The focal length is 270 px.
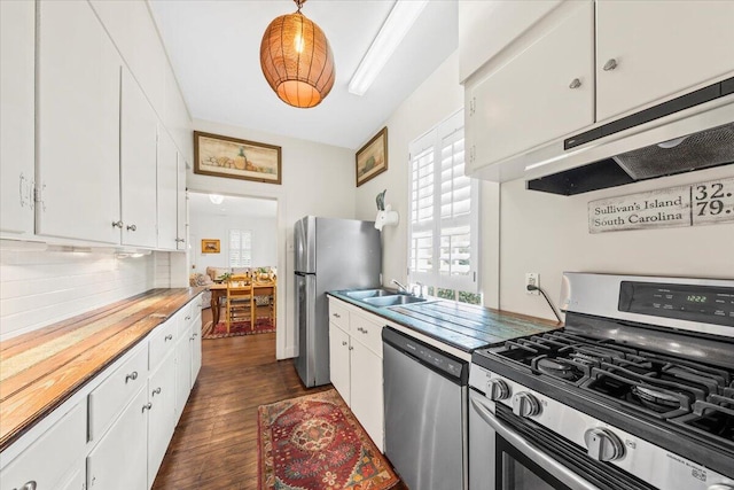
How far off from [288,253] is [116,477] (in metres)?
2.46

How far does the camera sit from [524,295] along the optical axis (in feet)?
4.95

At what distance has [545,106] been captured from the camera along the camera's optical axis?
104 cm

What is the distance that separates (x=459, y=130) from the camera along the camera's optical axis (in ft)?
6.38

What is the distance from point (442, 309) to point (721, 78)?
1.41 meters

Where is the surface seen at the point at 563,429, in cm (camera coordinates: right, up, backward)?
(50, -47, -70)

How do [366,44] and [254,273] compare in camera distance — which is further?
[254,273]

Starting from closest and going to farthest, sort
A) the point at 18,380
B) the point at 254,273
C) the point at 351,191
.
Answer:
the point at 18,380 → the point at 351,191 → the point at 254,273

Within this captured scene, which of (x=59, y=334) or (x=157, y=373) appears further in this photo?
(x=157, y=373)

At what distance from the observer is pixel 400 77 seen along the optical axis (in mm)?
2273

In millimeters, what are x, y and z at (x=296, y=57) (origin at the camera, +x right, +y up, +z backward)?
(-340, 900, -1311)

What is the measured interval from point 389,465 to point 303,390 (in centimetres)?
118

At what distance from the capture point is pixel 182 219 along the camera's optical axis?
276cm

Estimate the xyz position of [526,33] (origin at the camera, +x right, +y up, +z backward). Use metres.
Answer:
(0.65, 0.86, -1.11)

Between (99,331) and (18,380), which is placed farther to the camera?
(99,331)

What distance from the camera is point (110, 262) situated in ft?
6.47

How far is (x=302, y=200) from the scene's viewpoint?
11.4 feet

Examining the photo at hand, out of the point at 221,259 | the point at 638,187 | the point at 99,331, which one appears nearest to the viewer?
the point at 638,187

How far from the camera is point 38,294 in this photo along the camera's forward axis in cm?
134

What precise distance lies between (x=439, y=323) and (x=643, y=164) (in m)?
1.01

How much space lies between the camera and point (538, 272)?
4.71ft

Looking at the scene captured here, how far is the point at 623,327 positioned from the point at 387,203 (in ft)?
7.09

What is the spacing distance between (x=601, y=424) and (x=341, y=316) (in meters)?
1.81
